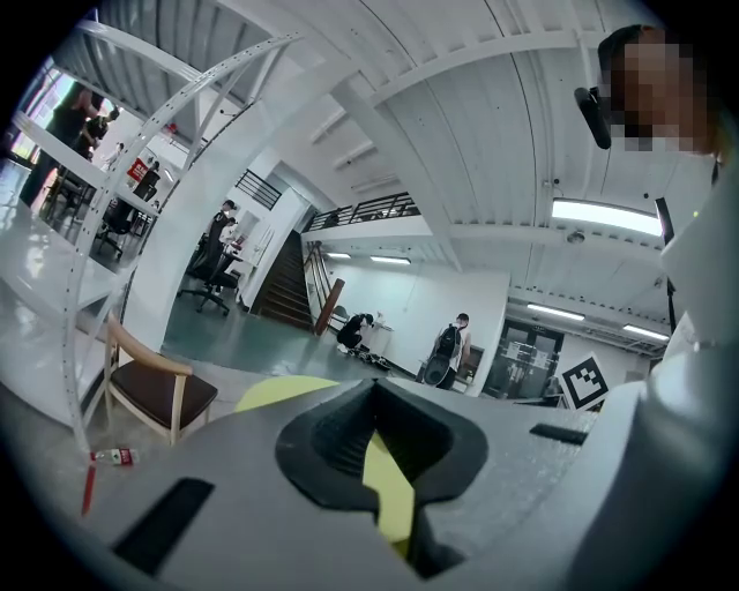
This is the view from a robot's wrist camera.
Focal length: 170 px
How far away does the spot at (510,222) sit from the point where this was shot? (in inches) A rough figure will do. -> 73 in
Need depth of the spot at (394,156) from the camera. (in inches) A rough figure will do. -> 61 in
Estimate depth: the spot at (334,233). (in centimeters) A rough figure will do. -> 470 cm
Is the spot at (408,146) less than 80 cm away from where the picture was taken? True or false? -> False
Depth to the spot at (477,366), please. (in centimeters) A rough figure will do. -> 270 cm
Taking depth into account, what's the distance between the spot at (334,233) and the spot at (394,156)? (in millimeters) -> 3394 mm
